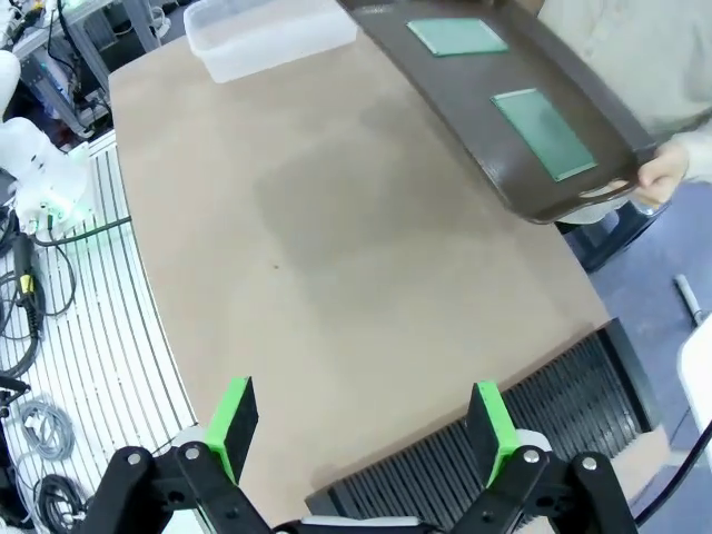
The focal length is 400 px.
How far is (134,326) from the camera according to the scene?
0.657 m

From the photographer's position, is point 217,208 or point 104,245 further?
point 104,245

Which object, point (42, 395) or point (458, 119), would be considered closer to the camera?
point (458, 119)

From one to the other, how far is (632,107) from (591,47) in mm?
104

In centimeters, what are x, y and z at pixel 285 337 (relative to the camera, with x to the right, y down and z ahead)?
(-9.4, 8.2, 51.9)

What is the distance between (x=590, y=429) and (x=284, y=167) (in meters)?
0.599

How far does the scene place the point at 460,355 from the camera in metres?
0.511

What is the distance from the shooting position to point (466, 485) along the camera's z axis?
44.0 centimetres

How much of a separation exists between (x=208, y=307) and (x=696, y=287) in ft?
6.743

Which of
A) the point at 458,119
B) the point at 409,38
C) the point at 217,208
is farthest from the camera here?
the point at 217,208

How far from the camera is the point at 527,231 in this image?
56.9 cm

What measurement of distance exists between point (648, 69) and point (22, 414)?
4.056 feet

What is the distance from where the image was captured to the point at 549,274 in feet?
1.798

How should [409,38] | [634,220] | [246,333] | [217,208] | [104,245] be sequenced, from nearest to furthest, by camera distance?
[409,38] < [246,333] < [217,208] < [104,245] < [634,220]

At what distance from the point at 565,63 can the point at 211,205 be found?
0.564 m

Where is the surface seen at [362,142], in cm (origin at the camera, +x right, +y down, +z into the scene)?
(0.9, -21.4, 61.8)

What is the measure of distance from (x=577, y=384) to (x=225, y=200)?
58.3 cm

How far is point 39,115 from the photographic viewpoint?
167.8 cm

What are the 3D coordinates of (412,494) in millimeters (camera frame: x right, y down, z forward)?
(69, 269, 437)

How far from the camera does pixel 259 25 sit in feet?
2.385

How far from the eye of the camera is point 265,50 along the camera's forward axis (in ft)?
2.023

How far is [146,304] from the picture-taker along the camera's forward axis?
0.672m

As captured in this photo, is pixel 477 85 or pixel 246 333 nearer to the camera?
pixel 477 85
